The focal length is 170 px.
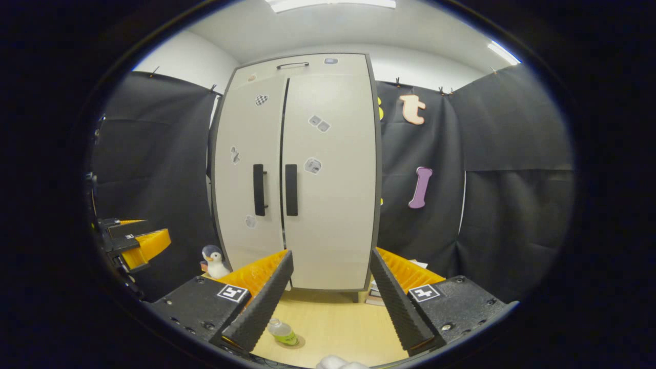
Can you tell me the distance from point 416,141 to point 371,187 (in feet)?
2.535

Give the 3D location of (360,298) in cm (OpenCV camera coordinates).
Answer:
(14.0, 55.6, 56.6)

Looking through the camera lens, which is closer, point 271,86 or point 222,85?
point 271,86

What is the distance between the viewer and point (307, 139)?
392 mm

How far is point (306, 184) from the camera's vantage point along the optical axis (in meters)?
0.402

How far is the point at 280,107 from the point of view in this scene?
38.8cm

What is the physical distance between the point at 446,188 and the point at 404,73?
40.96 inches

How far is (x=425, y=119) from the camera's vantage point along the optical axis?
2.905ft

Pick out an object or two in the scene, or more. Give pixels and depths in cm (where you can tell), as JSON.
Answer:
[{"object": "toy penguin", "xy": [212, 261], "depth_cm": 50.9}, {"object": "round coaster", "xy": [296, 341]}]

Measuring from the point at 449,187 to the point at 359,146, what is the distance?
2.905 feet

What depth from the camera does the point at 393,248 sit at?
3.275 feet

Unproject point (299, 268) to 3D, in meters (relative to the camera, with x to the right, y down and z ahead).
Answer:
(-0.087, 0.271, 0.433)

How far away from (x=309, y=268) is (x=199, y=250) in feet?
3.263

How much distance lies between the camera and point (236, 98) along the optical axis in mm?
392

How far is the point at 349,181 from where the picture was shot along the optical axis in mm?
402

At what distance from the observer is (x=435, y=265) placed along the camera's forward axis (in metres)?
0.933

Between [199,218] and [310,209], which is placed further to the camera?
[199,218]
